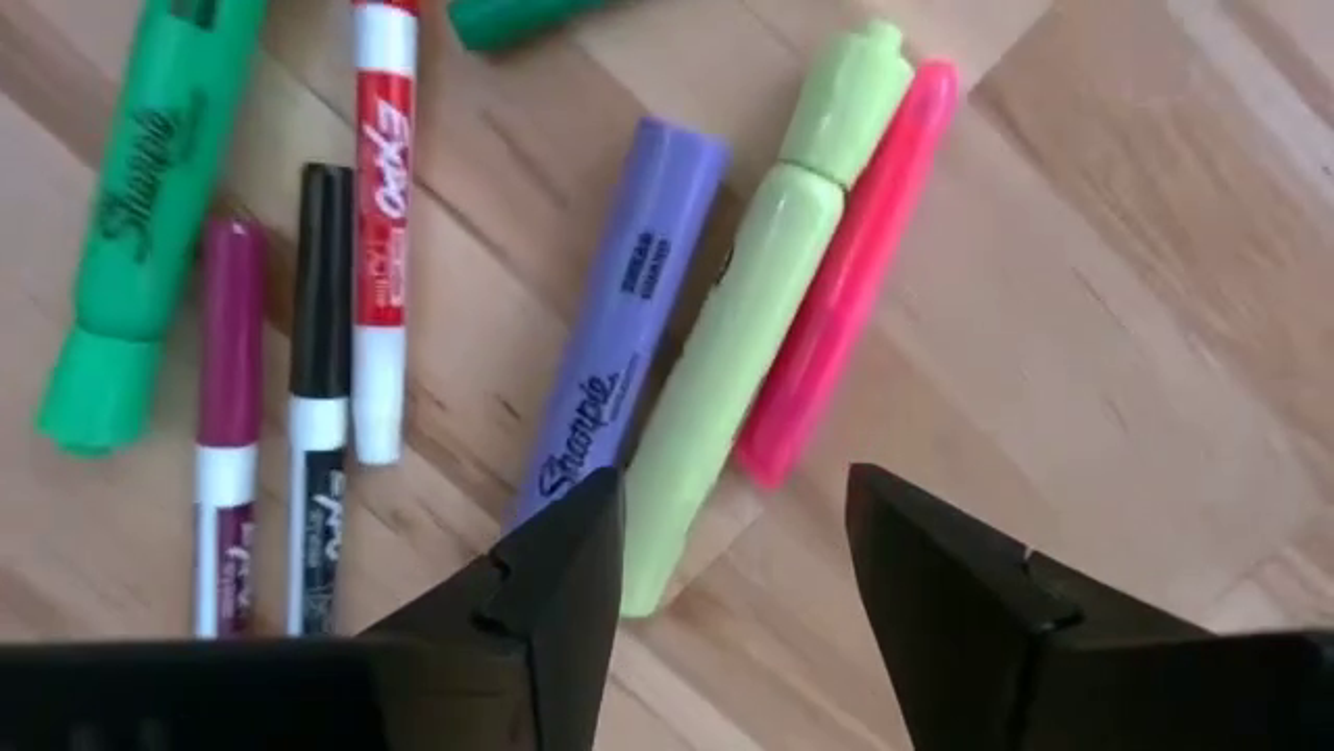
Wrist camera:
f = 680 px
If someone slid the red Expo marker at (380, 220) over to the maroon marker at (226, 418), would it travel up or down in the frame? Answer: Down.
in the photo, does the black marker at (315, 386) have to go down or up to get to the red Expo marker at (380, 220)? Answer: Up.
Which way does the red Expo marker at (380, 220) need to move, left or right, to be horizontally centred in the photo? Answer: Right.
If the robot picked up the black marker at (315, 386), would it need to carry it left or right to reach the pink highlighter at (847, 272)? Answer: Right.
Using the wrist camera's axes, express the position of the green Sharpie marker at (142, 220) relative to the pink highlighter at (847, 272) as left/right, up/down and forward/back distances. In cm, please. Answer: 13.4 cm to the left, 1.0 cm up and 0.3 cm back.
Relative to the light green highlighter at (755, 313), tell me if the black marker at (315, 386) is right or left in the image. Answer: Left.
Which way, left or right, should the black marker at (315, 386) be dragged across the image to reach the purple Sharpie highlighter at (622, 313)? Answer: Right.
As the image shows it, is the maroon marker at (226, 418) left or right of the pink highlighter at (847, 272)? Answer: Left.
